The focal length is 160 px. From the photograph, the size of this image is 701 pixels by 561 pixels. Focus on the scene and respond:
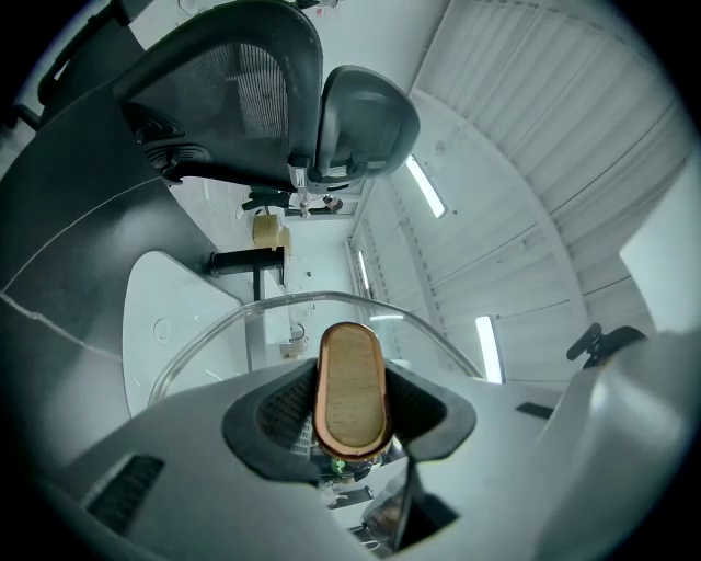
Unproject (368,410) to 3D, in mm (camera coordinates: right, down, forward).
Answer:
(10, 74, 78)

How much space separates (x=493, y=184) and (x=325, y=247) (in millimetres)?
4617

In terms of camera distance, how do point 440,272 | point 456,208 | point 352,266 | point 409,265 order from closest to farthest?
1. point 456,208
2. point 440,272
3. point 409,265
4. point 352,266

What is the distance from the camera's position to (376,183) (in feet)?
12.820

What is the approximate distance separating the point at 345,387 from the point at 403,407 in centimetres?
3.5

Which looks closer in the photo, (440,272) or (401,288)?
(440,272)

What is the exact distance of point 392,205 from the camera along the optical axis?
125.17 inches

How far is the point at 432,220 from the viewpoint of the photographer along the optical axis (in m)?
2.382

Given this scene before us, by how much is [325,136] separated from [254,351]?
26.63 inches

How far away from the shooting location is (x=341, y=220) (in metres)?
5.017

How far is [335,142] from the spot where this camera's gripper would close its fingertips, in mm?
292

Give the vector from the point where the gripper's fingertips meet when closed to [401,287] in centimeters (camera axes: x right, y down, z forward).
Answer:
(109.0, 14.6, 336.9)

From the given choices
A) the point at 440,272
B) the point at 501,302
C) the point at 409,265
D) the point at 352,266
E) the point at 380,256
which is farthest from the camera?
the point at 352,266

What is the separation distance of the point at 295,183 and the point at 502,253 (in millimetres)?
2022

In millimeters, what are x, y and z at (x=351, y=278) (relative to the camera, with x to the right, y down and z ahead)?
(13, 14, 5084)

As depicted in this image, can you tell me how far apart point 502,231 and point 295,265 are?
4.818 m

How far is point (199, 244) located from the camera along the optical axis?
27.7 centimetres

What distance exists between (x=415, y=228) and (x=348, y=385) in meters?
3.116

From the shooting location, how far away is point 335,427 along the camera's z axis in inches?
2.76

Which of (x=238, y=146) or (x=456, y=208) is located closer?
(x=238, y=146)

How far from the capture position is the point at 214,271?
0.323m

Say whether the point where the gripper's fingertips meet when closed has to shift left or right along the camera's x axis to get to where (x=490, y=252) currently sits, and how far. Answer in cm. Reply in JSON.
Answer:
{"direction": "right", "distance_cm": 155.7}

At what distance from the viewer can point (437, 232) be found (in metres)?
2.301

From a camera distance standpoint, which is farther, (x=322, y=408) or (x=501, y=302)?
(x=501, y=302)

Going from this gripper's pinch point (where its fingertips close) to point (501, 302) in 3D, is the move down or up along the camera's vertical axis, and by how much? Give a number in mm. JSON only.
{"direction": "down", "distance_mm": 216}

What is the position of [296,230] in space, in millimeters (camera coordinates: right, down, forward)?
(-1665, -1468, 4827)

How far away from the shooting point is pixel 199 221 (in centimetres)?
122.0
